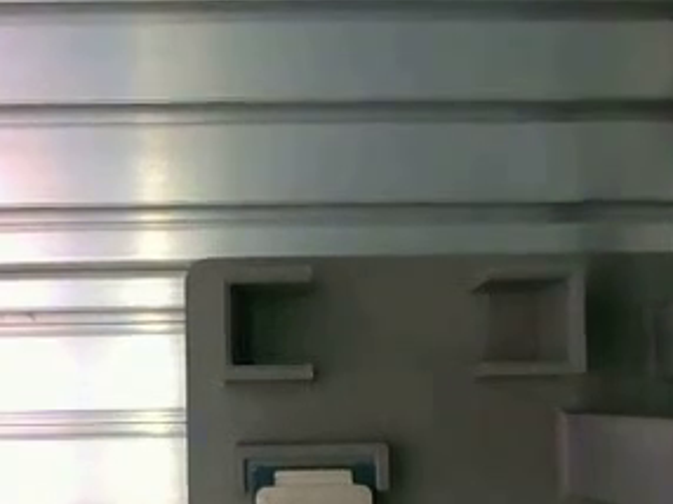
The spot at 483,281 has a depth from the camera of 13 inches.
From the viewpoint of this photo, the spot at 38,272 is 14 inches away.
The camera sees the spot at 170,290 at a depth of 14 inches.
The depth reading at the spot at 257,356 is 14 inches.
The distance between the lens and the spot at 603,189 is 15 inches.
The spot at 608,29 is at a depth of 15 inches.
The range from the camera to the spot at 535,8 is 15 inches.
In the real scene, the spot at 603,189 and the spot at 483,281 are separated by 3 inches, point to point.
